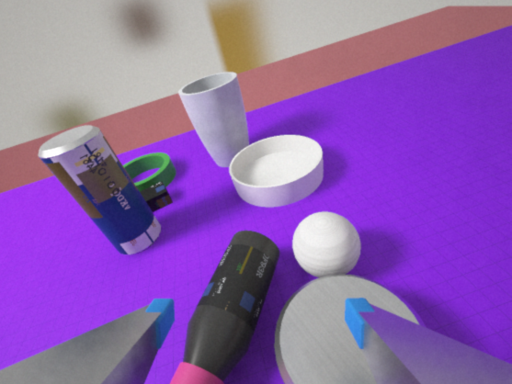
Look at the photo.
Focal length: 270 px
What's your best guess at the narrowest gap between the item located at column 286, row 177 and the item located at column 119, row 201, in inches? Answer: around 3.9 inches
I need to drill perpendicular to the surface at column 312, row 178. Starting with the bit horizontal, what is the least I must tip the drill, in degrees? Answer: around 2 degrees
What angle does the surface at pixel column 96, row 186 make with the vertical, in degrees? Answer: around 0 degrees
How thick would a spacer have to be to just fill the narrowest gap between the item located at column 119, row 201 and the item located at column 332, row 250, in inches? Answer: around 6.4 inches
